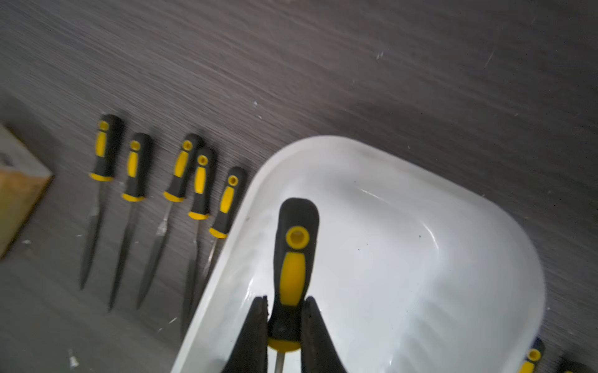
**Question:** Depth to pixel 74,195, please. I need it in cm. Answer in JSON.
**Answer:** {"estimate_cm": 22.8}

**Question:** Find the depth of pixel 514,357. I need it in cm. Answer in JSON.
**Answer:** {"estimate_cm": 10.7}

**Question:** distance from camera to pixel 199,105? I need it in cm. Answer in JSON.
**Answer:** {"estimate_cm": 20.3}

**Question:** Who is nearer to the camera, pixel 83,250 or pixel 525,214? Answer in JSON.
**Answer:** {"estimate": "pixel 525,214"}

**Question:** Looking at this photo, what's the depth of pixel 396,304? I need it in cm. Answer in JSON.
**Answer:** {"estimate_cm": 16.8}

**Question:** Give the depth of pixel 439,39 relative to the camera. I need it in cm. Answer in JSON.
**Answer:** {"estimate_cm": 17.1}

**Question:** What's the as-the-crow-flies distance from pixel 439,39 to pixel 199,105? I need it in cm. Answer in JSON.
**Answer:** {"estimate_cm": 21.5}

